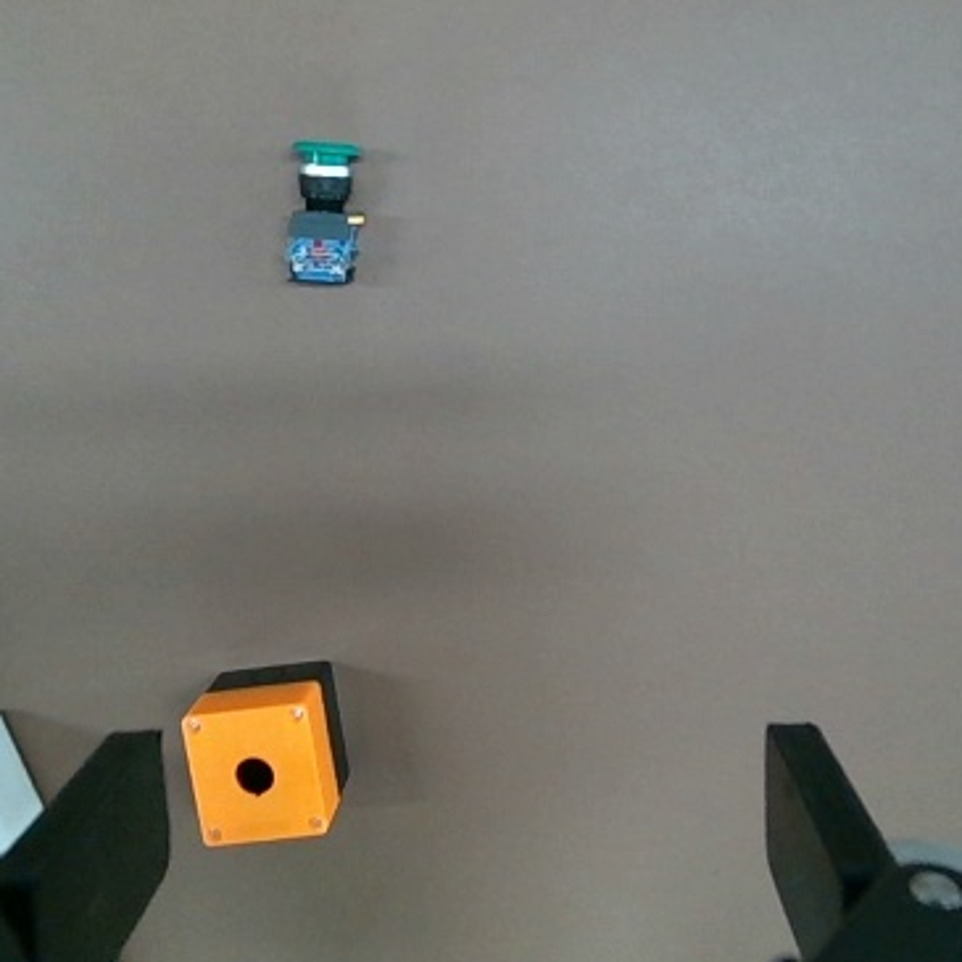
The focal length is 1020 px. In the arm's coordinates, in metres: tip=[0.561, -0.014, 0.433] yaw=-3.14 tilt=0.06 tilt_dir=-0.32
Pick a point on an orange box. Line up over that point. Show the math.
Orange box: at (267, 747)
Going straight down, the gripper lands at: (550, 400)
Offset right in the image ≈ -0.156 m
Offset up in the image ≈ -0.187 m
Image right, in the arm's axes = (cos(yaw), sin(yaw)) = (cos(-3.14), sin(-3.14)) = (-1.000, -0.002)
Image up, in the arm's axes = (-sin(yaw), cos(yaw)) = (0.002, -1.000)
Move = offset right × image right + offset up × image up = -0.156 × (-1.000, -0.002) + (-0.187) × (0.002, -1.000) = (0.156, 0.187) m
New position = tip + move = (0.561, -0.014) + (0.156, 0.187) = (0.717, 0.173) m
Length of the move = √(0.156² + 0.187²) = 0.244 m
Lined up before moving (within 0.02 m)? 0.244 ≥ 0.02, so no
